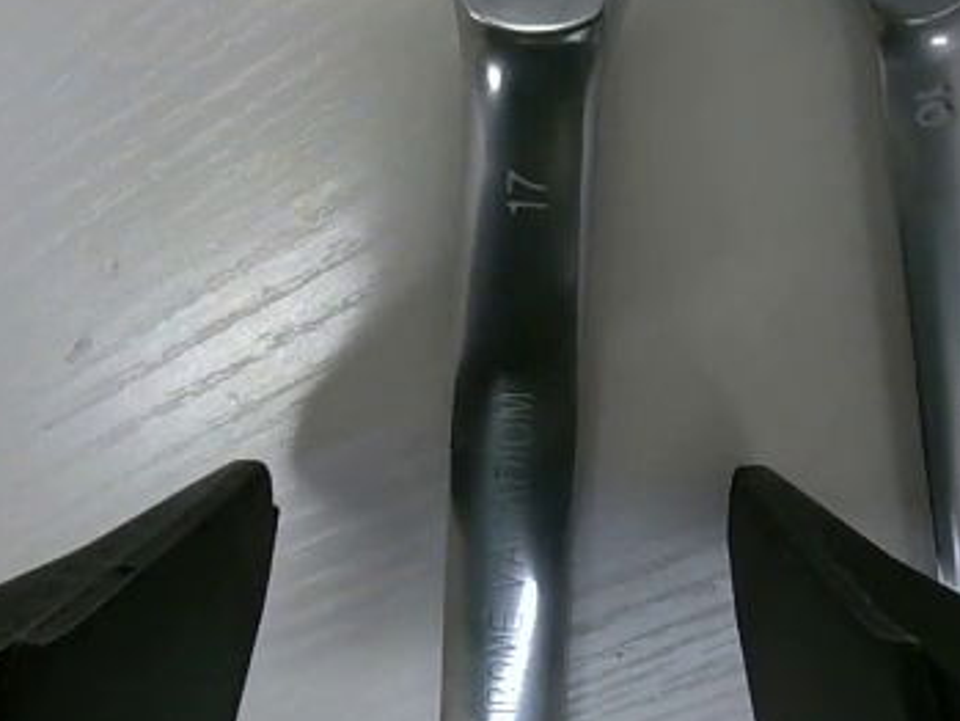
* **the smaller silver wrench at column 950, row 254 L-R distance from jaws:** Right by 2.2 in.
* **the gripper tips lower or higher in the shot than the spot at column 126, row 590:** Higher.
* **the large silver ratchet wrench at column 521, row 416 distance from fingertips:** 0.5 in.
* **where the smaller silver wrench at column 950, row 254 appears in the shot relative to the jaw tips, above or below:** Above.
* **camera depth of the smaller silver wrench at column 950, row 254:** 5.2 in.
